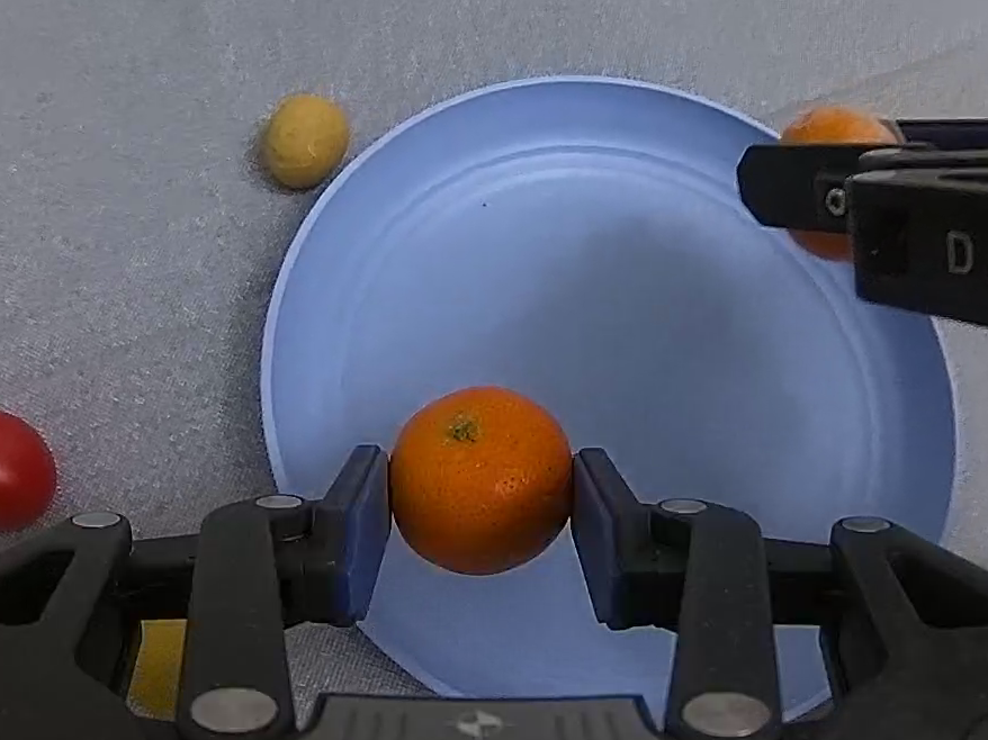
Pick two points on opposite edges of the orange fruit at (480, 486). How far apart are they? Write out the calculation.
Physical span ≈ 3.3 cm
Endpoints: (480, 388), (480, 574)
Apparent span = 574 − 388 = 186 px
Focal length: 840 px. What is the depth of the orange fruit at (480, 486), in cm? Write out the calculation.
Distance from the camera = focal length × physical span ÷ apparent span = 840 × 3.3 ÷ 186 = 14.9 cm
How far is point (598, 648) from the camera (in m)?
0.20
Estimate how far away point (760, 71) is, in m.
0.31
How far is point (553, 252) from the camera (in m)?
0.26
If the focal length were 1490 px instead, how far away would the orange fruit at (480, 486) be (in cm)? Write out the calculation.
Distance from the camera = focal length × physical span ÷ apparent span = 1490 × 3.3 ÷ 186 = 26.4 cm
